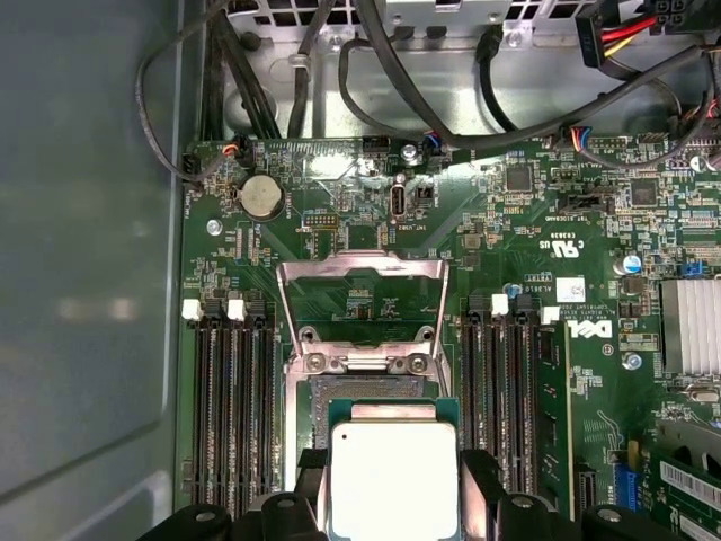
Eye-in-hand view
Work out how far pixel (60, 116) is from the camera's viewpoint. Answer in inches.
5.3
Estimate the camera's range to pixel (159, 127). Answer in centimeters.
20.0
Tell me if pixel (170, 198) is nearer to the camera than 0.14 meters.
No
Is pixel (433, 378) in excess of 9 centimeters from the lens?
Yes
